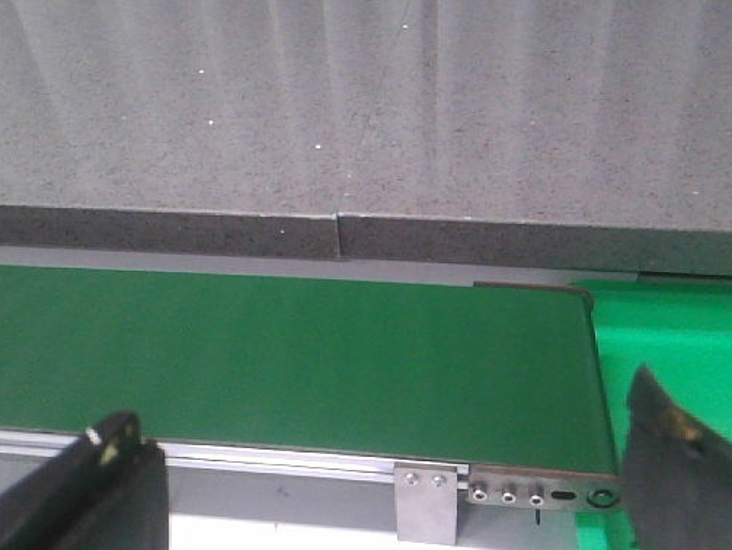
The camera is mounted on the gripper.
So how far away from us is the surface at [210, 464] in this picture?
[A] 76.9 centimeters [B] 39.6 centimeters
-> [B]
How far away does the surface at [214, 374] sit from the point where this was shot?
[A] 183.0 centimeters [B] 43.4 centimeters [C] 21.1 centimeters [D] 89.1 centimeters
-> [B]
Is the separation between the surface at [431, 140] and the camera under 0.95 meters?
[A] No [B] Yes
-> [B]
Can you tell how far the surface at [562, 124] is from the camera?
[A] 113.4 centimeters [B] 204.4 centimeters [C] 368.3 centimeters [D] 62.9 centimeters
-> [D]
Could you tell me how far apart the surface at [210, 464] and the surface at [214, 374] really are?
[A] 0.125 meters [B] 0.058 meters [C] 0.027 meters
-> [B]
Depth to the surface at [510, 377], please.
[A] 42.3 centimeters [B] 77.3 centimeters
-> [A]
